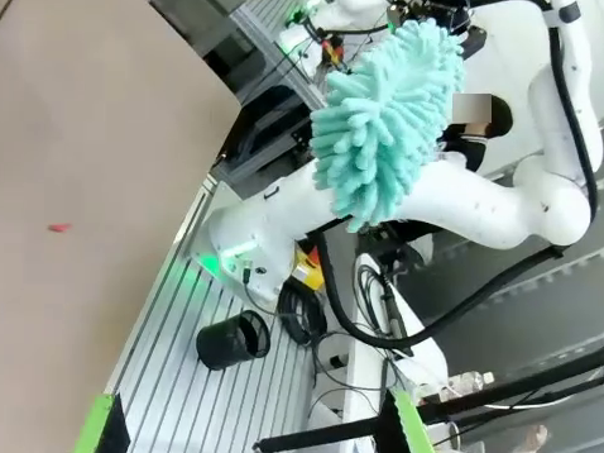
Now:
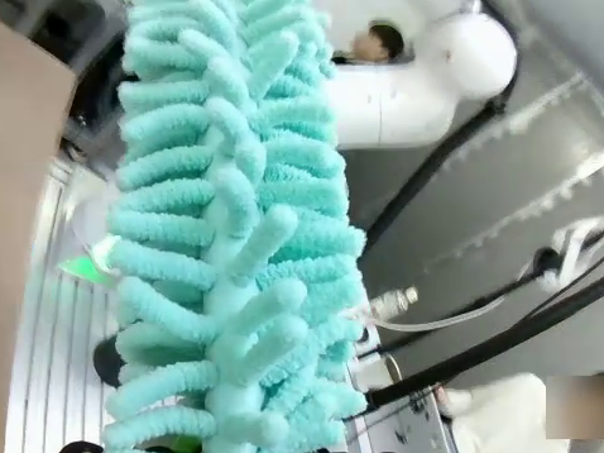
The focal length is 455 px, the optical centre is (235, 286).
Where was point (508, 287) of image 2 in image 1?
[577, 388]
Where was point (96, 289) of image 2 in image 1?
[214, 283]
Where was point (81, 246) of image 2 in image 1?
[212, 244]
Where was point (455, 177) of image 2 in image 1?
[557, 287]
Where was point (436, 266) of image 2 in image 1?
[520, 370]
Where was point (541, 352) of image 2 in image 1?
out of view
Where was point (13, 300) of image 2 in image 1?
[152, 259]
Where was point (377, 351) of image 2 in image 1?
[443, 421]
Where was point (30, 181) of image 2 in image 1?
[186, 176]
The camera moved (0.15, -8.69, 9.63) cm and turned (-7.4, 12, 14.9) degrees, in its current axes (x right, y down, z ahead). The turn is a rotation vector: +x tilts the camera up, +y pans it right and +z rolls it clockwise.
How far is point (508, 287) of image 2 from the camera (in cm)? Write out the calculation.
In image 1: (577, 388)
Lens distortion: too large to triangulate
Depth by eye ≈ 111.5 cm
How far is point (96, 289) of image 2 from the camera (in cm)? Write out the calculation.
In image 1: (214, 283)
Lens distortion: small
Corrected for the turn = (214, 283) rotated by (7.4, -12, -14.9) degrees = (109, 242)
Shift in y = 242 - 289 = -47 px
Pixels from centre = 242 - 286 = -44 px
Depth = (focal length * move down - pixels from centre * move ahead) / shift = (455 * (-8.69) - (-44) * 9.63) / (-47) = (-3953.95 - (-423.72)) / (-47) = -3530.23 / (-47) = 75.1 cm
